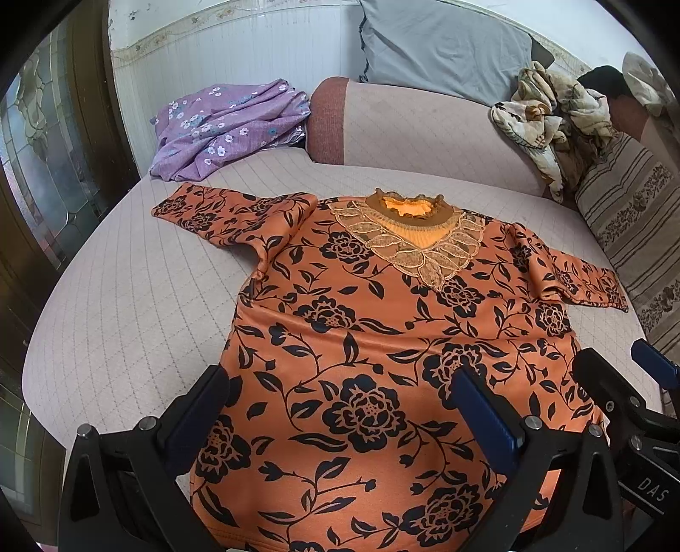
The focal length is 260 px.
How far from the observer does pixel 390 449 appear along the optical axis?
20.0 centimetres

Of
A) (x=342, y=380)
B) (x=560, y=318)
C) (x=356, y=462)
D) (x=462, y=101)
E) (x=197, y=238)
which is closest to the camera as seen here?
(x=356, y=462)

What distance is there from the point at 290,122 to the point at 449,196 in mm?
448

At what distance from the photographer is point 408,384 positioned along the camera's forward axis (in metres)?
0.239

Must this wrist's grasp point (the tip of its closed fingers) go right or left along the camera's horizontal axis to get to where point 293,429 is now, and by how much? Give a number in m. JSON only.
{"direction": "left", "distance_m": 0.041}

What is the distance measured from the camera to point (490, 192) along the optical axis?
566 millimetres

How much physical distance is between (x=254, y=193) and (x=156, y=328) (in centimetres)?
33.9

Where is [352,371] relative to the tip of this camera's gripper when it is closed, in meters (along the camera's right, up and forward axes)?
(0.014, -0.043, 0.114)

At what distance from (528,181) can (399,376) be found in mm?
729

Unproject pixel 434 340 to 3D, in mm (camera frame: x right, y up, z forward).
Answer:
(102, -53, 262)

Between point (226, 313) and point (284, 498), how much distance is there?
8.81 inches

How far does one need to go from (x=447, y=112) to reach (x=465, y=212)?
1.115 feet

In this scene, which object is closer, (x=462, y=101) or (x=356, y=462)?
(x=356, y=462)

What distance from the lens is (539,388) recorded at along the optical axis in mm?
227

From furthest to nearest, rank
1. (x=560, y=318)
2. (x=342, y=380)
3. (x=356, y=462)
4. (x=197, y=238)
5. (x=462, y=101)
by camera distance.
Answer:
1. (x=462, y=101)
2. (x=197, y=238)
3. (x=560, y=318)
4. (x=342, y=380)
5. (x=356, y=462)

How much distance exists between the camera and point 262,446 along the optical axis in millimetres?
199

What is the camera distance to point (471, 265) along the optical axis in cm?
37.1

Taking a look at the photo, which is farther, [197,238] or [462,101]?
[462,101]

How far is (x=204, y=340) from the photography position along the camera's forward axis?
0.277 metres

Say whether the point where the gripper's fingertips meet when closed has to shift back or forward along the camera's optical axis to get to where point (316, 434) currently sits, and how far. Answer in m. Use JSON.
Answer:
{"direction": "forward", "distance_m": 0.079}

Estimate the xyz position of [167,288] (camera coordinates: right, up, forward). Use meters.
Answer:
(-0.254, 0.003, 0.328)

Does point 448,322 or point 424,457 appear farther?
point 448,322

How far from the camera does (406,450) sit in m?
0.199

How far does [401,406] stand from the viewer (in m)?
0.226

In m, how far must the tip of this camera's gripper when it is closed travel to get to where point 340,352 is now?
0.128

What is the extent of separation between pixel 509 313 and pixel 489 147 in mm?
514

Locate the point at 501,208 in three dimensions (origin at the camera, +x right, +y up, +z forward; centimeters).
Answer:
(38.5, 19.4, 50.9)
